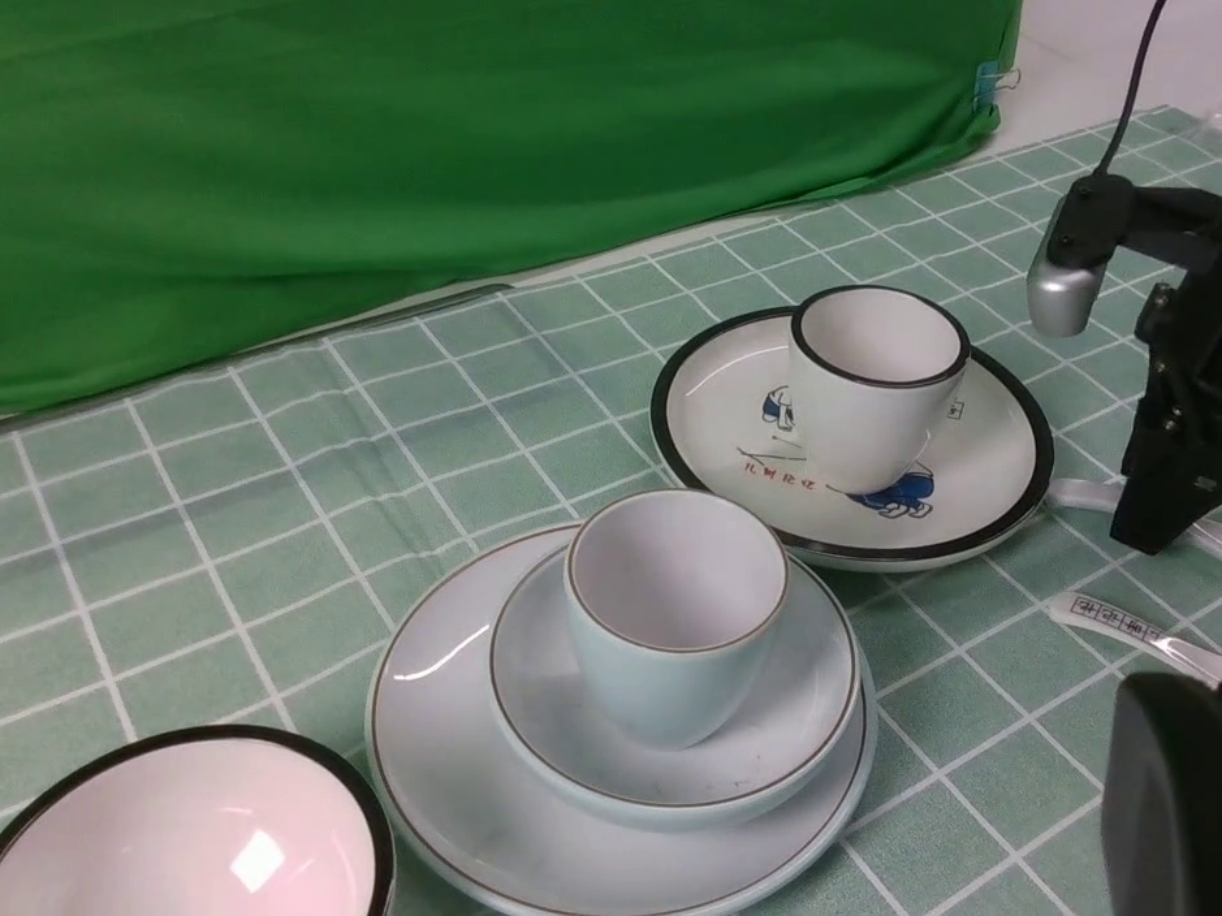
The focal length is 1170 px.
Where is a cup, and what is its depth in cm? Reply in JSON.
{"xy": [674, 566], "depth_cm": 40.8}
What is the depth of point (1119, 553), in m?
0.535
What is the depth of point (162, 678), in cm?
43.7
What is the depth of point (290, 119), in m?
0.549
